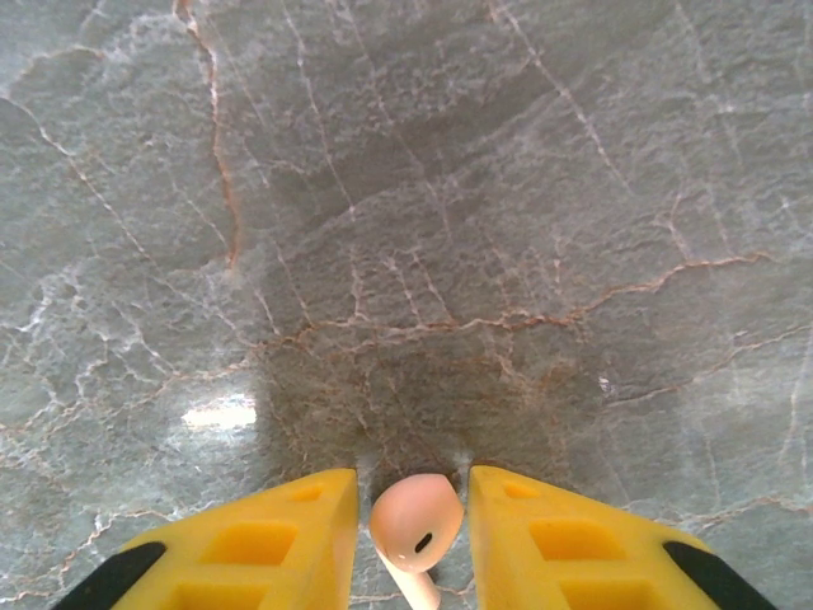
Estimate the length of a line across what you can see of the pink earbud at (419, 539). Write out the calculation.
Actual size ≈ 1.6 cm
Edges: (370, 526), (450, 548)
Size in pixels = √((450 - 370)² + (548 - 526)²) = 83 px
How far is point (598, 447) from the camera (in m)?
0.09
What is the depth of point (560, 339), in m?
0.08
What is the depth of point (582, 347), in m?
0.08
